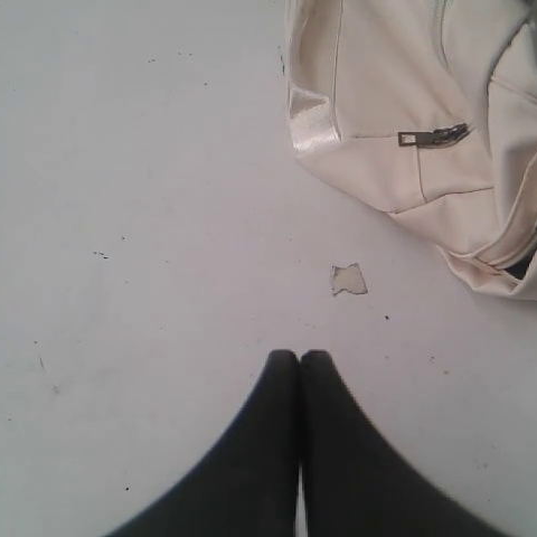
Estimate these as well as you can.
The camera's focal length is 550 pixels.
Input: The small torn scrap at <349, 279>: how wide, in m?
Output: 0.020
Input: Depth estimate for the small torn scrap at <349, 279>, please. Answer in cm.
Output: 32.3
